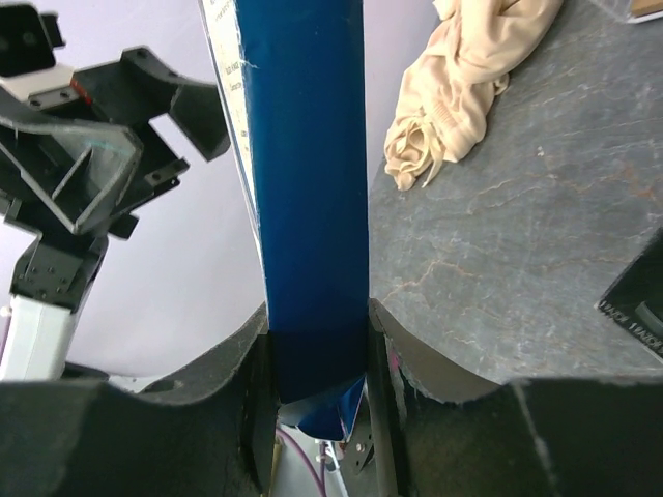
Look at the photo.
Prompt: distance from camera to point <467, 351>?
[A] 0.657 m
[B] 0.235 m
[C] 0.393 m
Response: C

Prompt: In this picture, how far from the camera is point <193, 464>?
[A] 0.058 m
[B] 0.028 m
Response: A

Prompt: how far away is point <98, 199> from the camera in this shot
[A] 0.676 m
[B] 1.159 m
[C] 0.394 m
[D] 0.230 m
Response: D

